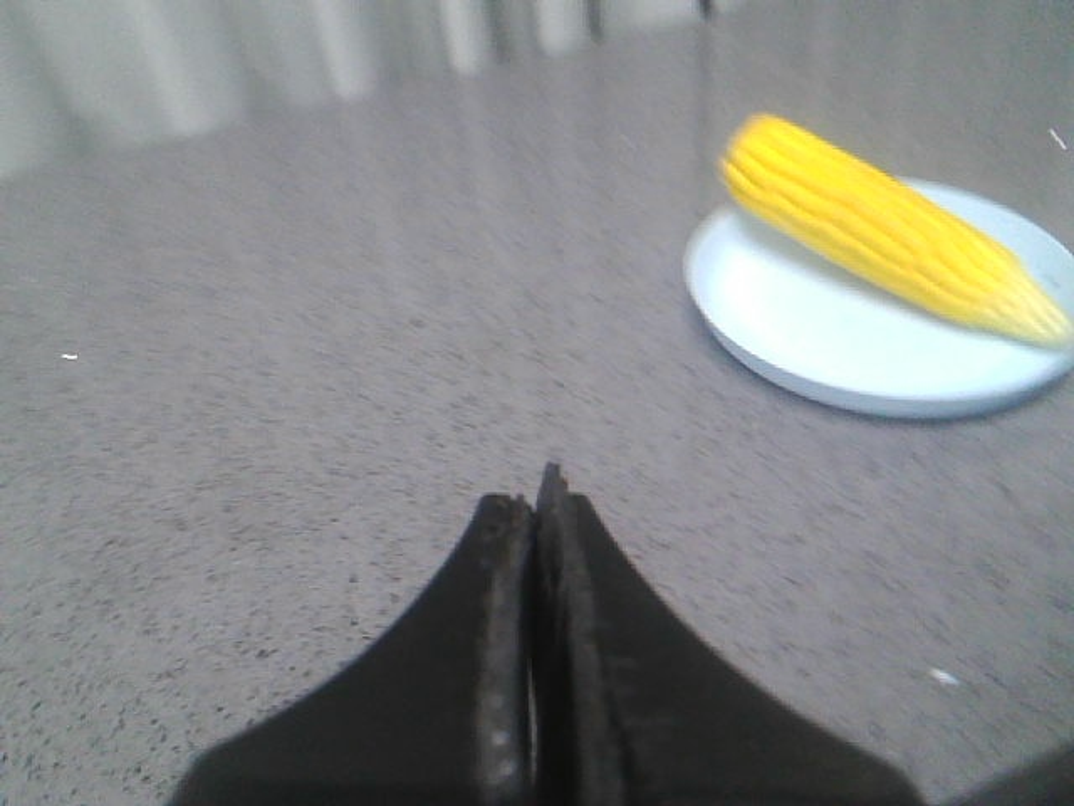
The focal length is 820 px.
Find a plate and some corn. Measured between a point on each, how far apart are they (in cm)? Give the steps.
Plate: at (829, 336), depth ≈ 39.9 cm
Corn: at (799, 183), depth ≈ 41.9 cm
Offset across the image ≈ 7.9 cm
Depth offset = 41.9 - 39.9 = 2.0 cm
Straight-line distance = √(offset across the image² + depth offset²) = √(7.9² + 2.0²) = 8.1 cm
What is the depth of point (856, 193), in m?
0.405
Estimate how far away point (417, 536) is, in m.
0.333
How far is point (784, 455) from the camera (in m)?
0.348
